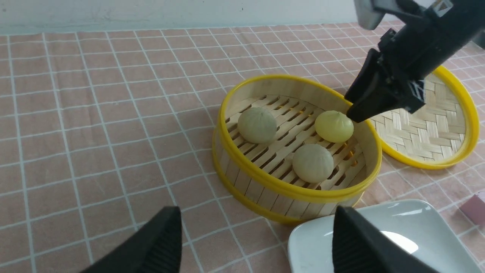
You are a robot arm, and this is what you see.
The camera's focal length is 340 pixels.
### Let me know the depth of the small pink cube. No need to be exact.
Maybe 483 mm.

### How wide is the basket at (288, 200), so I know how far to open the claw? No need to be exact.
My estimate is 198 mm.

